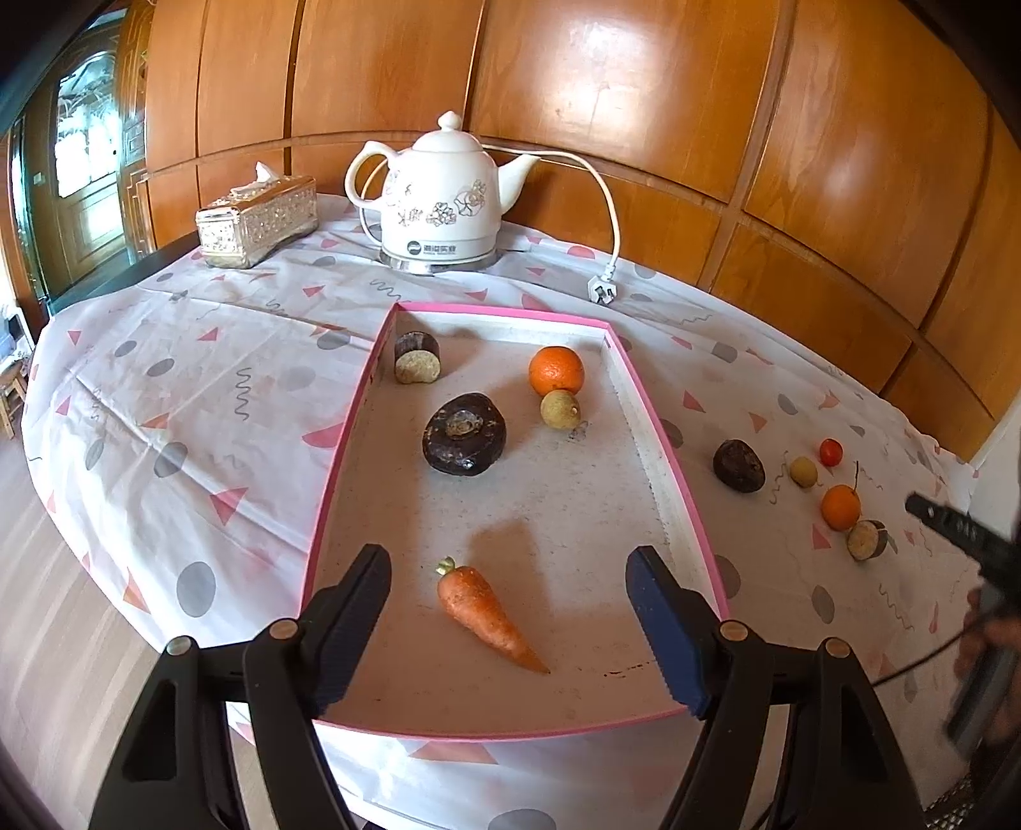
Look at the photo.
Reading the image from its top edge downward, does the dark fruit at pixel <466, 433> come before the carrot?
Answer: yes
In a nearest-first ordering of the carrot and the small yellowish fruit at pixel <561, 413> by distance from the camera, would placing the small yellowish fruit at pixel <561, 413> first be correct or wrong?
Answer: wrong
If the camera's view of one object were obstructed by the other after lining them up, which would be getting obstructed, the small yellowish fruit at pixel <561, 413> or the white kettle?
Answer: the white kettle
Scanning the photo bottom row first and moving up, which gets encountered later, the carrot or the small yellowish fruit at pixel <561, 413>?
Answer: the small yellowish fruit
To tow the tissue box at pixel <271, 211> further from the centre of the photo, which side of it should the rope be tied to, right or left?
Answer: left
